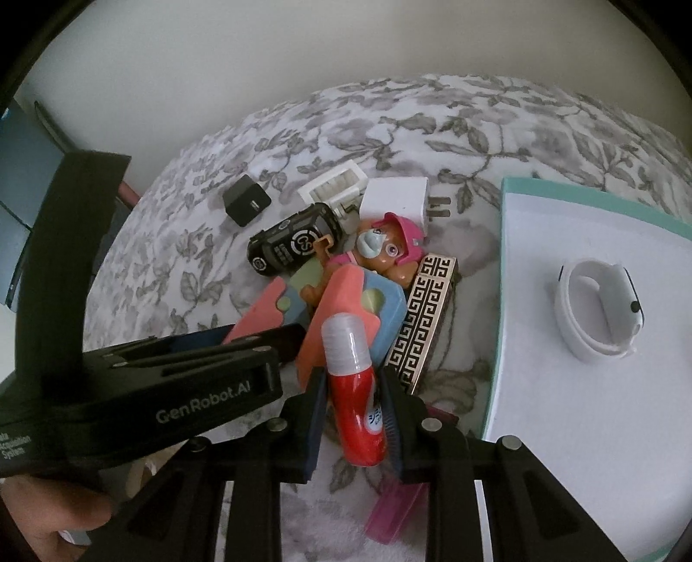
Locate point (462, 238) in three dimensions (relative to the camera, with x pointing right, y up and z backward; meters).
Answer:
(0.073, 0.044, -0.160)

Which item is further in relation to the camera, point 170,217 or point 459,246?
point 170,217

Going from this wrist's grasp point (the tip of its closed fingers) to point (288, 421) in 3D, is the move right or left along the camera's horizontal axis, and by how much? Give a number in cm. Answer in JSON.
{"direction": "left", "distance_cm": 2.2}

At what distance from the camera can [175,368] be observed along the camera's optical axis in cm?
7.1

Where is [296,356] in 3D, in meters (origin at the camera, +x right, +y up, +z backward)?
(-0.030, -0.029, -0.145)

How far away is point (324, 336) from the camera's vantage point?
11.1 cm

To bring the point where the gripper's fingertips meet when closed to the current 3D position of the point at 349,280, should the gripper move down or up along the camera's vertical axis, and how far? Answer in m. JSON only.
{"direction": "up", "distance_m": 0.047}

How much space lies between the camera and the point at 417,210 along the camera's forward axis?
0.494ft

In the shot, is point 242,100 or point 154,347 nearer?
point 154,347

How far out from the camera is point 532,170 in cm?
15.7

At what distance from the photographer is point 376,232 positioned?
0.141m

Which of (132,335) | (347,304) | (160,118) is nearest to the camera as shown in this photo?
(347,304)

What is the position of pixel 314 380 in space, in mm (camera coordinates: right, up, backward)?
(-15, -31, -105)

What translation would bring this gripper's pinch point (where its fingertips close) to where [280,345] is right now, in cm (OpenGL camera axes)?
(-3.8, 1.5, -0.6)

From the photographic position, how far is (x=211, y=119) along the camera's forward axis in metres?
0.522

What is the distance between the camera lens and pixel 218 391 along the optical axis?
0.071m

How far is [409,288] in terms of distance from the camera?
143mm

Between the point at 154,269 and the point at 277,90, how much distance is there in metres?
0.442

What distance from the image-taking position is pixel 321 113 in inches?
12.48

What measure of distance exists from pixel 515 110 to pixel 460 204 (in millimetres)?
178

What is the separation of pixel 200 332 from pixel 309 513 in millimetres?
135

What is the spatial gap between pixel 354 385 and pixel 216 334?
0.114m

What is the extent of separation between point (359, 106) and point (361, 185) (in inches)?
8.29

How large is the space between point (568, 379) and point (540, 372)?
0.062 ft

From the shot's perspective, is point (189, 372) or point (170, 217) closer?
point (189, 372)

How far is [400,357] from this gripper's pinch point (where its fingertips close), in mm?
26

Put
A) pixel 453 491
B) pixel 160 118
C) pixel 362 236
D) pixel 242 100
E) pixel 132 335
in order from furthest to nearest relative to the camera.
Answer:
pixel 160 118
pixel 242 100
pixel 132 335
pixel 362 236
pixel 453 491
